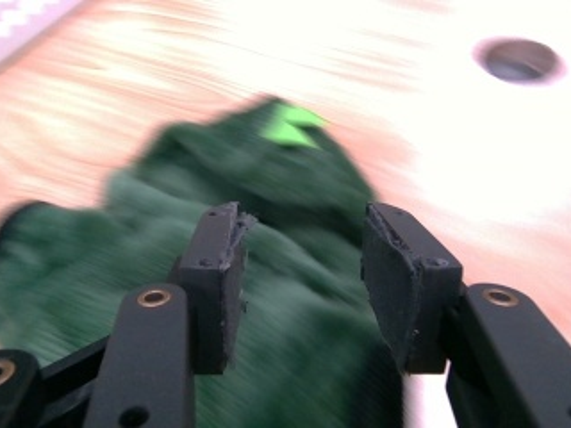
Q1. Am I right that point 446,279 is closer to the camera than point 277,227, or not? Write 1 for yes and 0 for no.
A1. 1

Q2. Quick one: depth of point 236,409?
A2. Looks like 0.123 m.

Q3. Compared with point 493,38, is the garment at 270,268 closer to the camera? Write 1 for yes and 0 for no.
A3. 1

